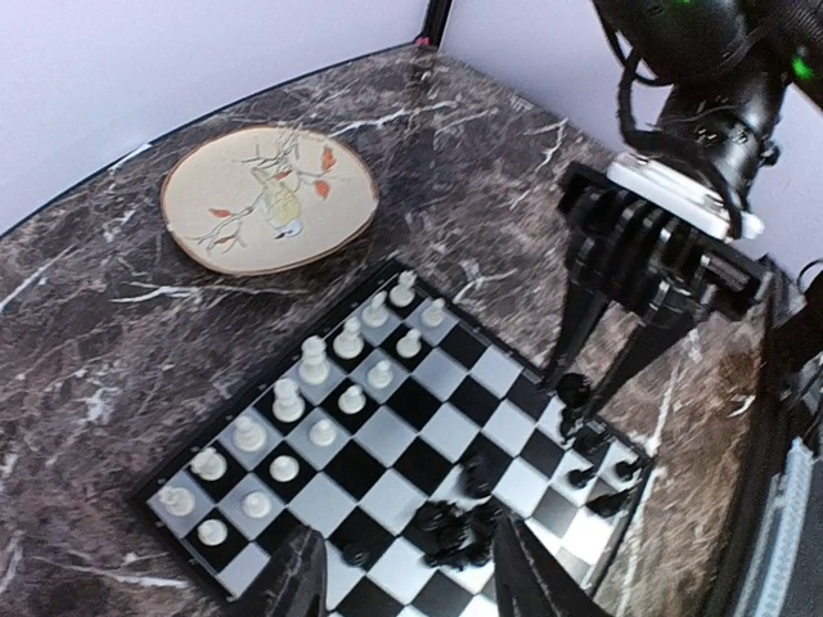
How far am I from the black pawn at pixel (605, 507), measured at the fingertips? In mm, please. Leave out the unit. 246
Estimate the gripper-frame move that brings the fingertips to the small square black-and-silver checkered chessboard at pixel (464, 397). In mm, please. right: 43, down: 97, forward: 197
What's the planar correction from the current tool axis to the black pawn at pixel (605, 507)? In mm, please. right: 143, down: 152
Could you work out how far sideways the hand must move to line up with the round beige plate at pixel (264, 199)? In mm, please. left: 131
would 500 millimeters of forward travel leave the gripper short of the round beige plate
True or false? False.
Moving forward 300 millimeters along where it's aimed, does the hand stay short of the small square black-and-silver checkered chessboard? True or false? False.
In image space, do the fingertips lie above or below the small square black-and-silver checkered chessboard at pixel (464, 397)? Below.
